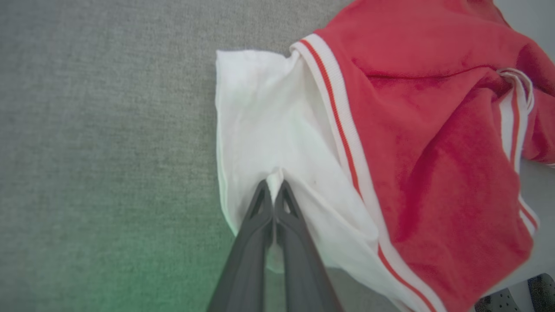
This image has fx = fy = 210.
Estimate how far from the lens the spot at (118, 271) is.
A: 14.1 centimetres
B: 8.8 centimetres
B
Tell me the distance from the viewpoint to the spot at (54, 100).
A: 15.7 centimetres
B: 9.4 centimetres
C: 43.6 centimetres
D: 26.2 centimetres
B
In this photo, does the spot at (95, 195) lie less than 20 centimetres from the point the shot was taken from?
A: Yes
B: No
A
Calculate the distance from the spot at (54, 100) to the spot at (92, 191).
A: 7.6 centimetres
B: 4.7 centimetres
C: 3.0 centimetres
B
